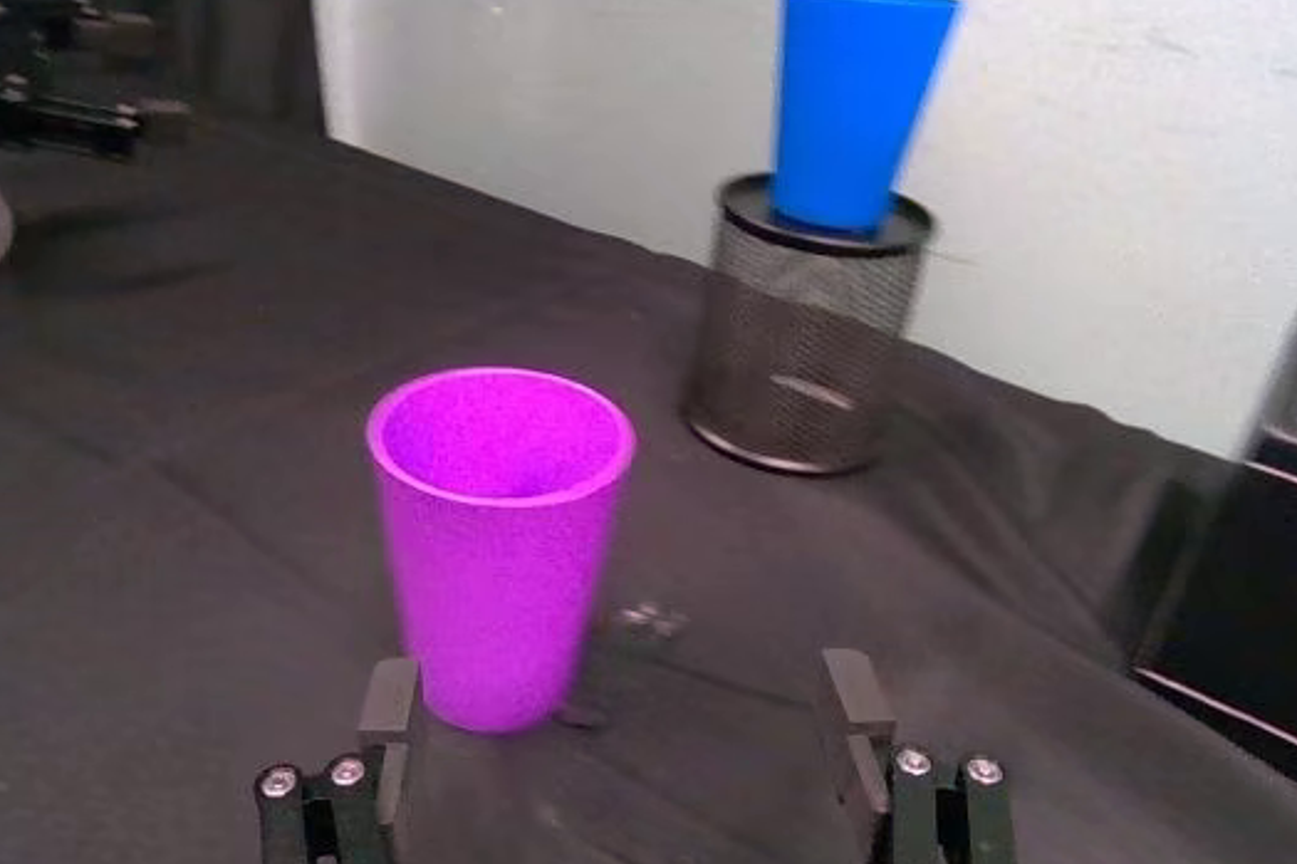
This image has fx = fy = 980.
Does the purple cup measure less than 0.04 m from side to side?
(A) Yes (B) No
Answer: B
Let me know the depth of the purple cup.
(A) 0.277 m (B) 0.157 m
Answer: A
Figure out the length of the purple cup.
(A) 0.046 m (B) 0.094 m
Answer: B
